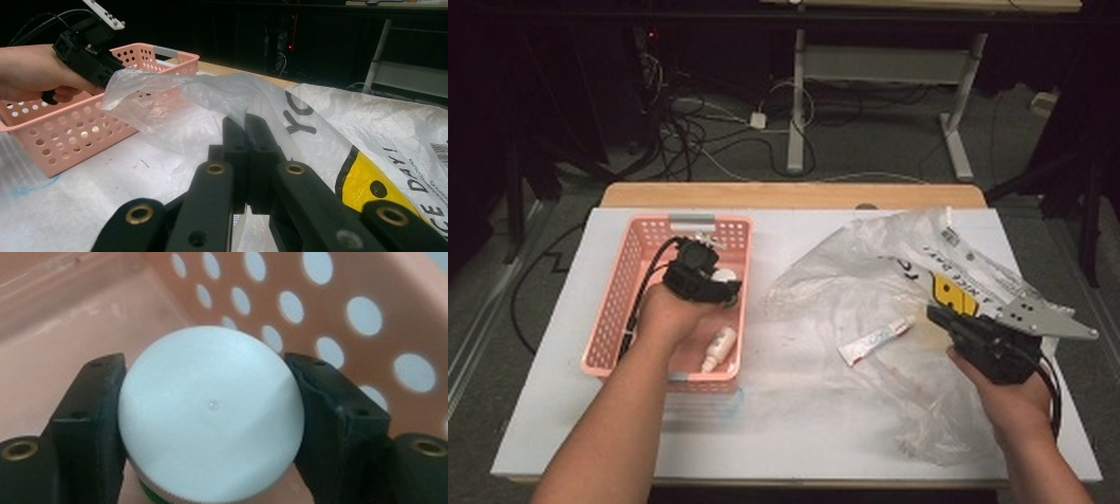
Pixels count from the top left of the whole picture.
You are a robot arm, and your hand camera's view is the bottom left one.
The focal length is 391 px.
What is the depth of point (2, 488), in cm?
6.2
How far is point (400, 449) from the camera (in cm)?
6.7
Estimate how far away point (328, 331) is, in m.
0.091
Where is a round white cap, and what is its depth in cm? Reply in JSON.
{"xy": [209, 411], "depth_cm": 7.7}
